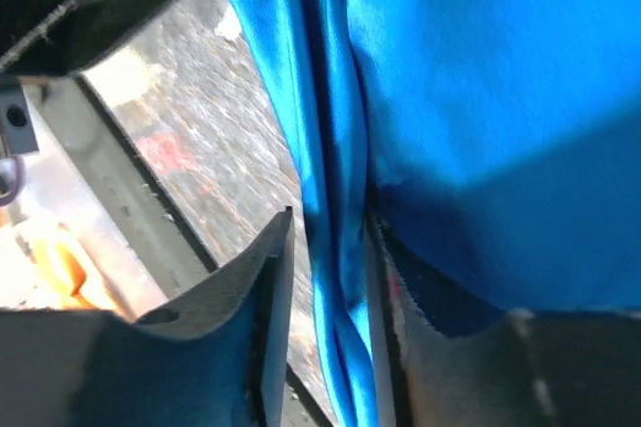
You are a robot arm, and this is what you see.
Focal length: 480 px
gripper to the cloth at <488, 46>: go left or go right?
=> Right.
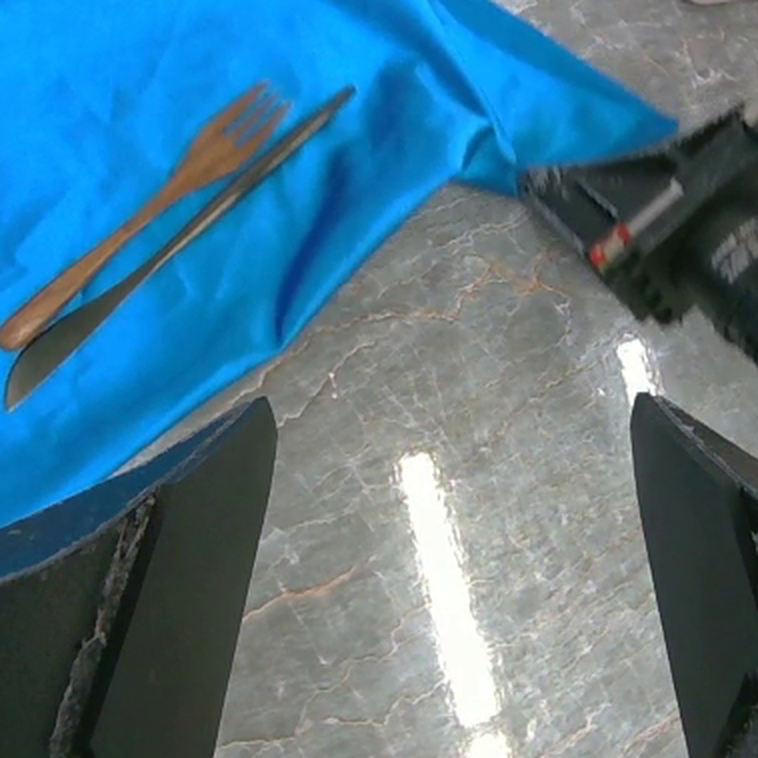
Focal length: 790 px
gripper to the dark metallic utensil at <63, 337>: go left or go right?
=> Left.
